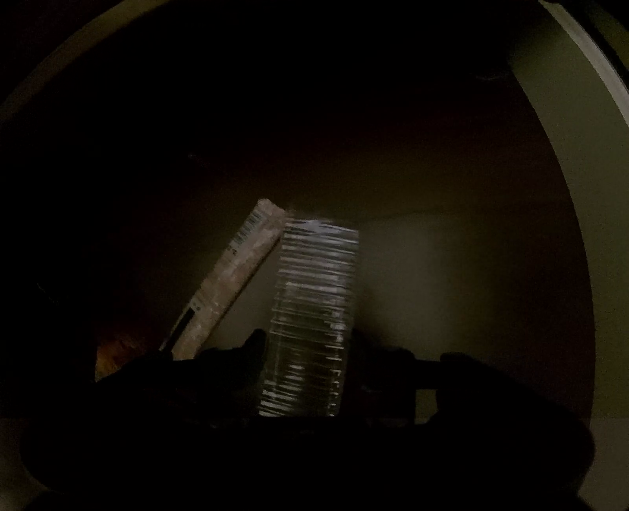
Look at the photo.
(1) What depth would a depth sensor at the camera report for pixel 369,195 (m)? Roughly is fine.
Solution: 0.20 m
(2) Give me the depth of pixel 409,287. Answer in m. Roughly is fine.
Solution: 0.19 m
(3) dist pixel 409,287 to pixel 498,304 (m)? Roughly is fine.
Solution: 0.07 m
